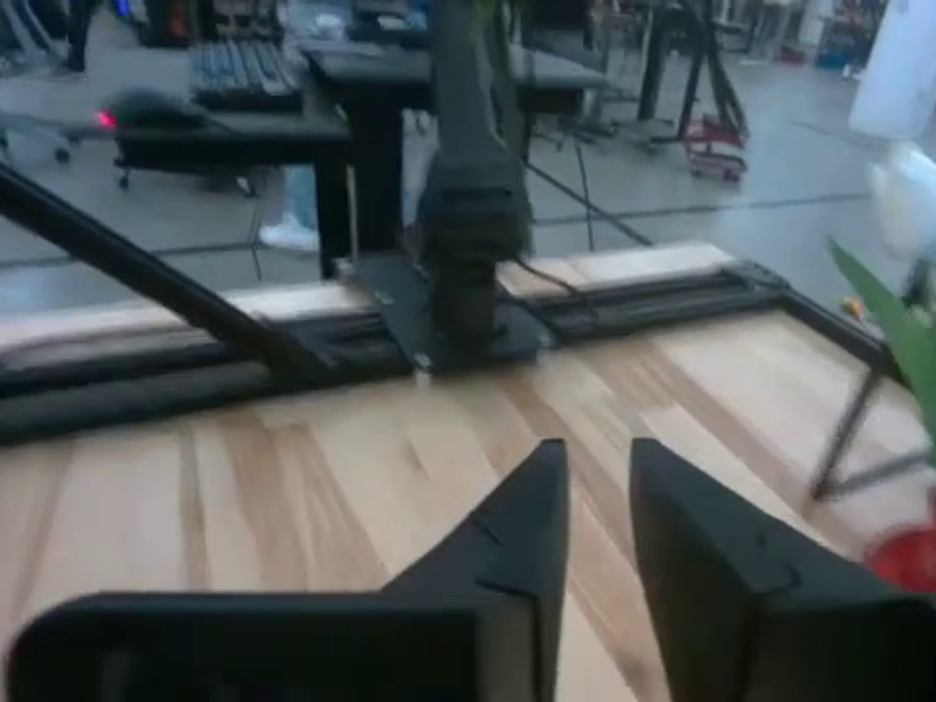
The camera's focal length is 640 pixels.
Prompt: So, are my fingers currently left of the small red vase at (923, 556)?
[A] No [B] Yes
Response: B

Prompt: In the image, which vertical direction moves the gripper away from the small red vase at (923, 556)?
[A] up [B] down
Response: A

